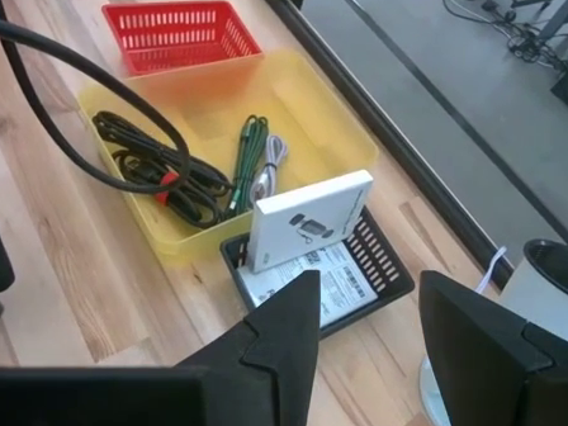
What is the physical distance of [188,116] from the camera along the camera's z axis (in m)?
0.500

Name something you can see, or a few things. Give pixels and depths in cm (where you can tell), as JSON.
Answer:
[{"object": "green stick", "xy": [249, 155], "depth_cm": 47.4}, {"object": "black-and-red cable", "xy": [147, 161]}, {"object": "white cable", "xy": [268, 174]}, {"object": "white box", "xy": [306, 225], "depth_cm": 37.4}]

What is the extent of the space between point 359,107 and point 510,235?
4.882ft

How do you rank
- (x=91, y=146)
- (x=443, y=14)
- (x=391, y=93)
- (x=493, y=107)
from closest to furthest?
(x=91, y=146) → (x=391, y=93) → (x=493, y=107) → (x=443, y=14)

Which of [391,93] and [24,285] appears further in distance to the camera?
[391,93]

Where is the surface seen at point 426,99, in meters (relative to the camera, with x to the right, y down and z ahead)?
(0.752, -0.599, 2.093)

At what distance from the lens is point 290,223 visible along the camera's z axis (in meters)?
0.359

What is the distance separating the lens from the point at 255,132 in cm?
49.3

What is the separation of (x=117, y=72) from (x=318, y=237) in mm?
320

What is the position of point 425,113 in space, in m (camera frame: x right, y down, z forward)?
(0.723, -0.509, 2.031)

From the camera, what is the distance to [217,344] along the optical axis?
67 mm

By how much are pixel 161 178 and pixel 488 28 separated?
9.790 ft

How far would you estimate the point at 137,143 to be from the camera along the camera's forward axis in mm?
425

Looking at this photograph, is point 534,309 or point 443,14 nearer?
point 534,309

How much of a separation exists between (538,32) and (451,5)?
25.96 inches

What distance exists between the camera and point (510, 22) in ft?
8.961

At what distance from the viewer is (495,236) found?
1703 mm

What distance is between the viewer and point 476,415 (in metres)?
0.071
